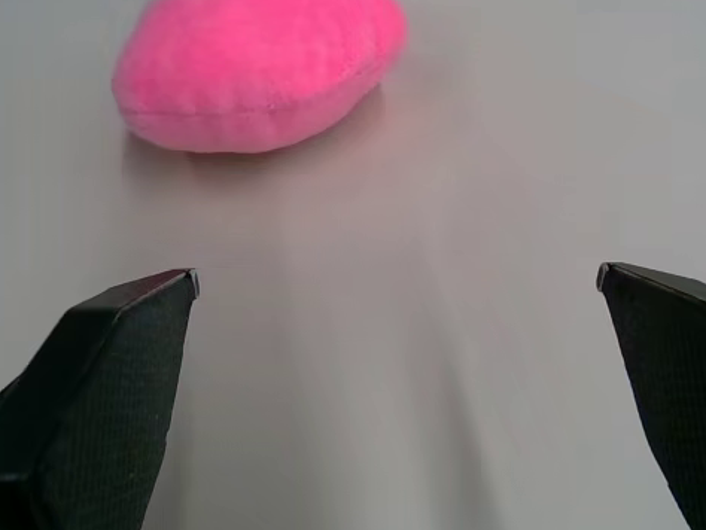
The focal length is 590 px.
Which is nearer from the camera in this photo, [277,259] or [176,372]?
[176,372]

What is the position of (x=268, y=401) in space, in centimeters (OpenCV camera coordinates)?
(-2.3, 3.7, 16.2)

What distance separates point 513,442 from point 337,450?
0.151 feet

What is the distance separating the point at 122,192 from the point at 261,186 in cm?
4.8

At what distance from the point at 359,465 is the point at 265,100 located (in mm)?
108

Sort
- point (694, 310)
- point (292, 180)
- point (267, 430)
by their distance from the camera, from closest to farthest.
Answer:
point (694, 310) → point (267, 430) → point (292, 180)

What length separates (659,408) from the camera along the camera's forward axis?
0.270 feet

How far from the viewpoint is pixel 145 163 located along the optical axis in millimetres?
212

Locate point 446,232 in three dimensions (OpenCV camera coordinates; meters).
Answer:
(0.030, -0.010, 0.193)

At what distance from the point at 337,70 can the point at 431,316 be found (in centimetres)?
8.1

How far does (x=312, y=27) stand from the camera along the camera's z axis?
18.1cm

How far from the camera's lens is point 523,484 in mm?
148

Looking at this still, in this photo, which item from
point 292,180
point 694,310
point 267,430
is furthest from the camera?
point 292,180

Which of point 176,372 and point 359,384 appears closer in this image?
point 176,372

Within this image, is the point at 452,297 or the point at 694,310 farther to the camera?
the point at 452,297

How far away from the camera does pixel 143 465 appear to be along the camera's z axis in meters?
0.08

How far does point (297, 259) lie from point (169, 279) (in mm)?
99

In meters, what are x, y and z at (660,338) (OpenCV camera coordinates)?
(0.043, 0.010, 0.082)

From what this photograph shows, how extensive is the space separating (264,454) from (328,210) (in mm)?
82

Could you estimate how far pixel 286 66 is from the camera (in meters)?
0.18

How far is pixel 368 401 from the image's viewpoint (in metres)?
0.16

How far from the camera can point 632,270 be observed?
93mm

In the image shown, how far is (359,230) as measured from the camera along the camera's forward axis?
19.5cm
